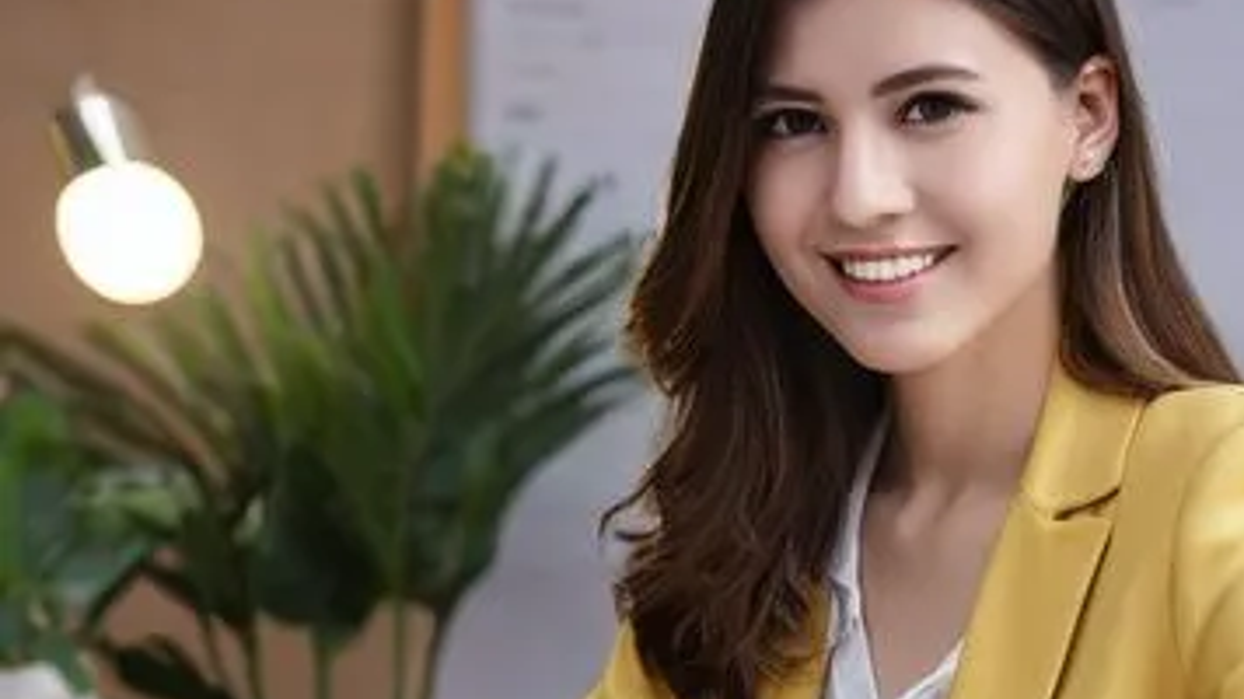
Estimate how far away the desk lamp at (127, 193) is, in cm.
244.5
